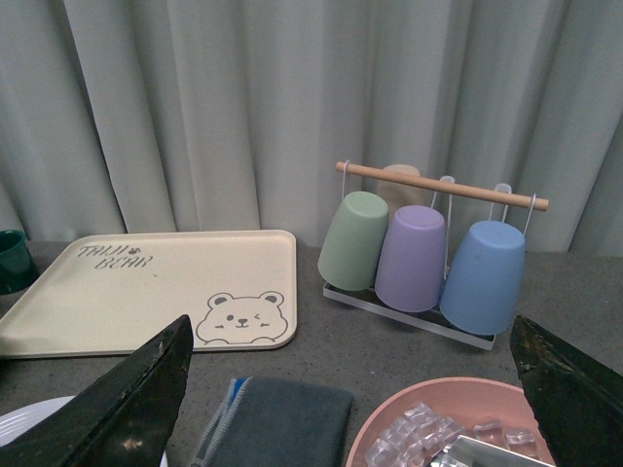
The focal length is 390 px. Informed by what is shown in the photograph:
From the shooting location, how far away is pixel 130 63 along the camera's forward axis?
20.36 inches

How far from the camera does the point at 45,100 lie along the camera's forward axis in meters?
0.537

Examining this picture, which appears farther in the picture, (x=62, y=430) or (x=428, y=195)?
(x=428, y=195)

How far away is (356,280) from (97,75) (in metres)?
0.430

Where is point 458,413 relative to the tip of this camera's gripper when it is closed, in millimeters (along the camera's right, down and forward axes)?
(110, 119, 210)

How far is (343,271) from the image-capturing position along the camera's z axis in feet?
1.527

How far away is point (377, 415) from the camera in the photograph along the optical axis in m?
0.280

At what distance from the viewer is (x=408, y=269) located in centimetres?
41.6

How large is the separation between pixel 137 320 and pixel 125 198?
221 mm

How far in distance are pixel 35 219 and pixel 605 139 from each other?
35.96 inches

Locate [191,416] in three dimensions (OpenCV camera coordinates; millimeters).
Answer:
(-121, 179, 385)

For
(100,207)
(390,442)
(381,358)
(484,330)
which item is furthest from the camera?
(100,207)

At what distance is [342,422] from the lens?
0.359 metres

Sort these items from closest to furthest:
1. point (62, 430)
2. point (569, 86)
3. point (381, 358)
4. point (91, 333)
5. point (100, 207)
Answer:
1. point (62, 430)
2. point (381, 358)
3. point (91, 333)
4. point (569, 86)
5. point (100, 207)

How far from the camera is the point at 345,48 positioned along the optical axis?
50.8 cm

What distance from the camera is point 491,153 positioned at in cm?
58.5

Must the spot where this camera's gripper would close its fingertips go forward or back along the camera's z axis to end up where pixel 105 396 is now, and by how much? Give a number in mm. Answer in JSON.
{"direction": "back", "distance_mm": 30}

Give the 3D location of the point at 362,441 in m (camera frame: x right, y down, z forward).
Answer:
(0.035, 0.141, 0.267)

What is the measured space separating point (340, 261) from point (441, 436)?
8.67 inches

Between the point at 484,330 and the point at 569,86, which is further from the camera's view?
the point at 569,86

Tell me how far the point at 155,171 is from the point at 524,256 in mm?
525

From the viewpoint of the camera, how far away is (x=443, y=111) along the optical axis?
0.559 metres

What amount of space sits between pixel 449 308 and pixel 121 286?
17.81 inches

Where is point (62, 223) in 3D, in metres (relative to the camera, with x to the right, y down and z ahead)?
(-0.432, -0.026, 0.667)

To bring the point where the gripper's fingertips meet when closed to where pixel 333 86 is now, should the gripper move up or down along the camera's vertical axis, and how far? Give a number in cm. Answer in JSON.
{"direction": "up", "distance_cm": 23.1}

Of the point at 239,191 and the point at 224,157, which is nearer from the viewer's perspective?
the point at 224,157

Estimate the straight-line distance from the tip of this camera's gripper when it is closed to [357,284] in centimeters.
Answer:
37.7
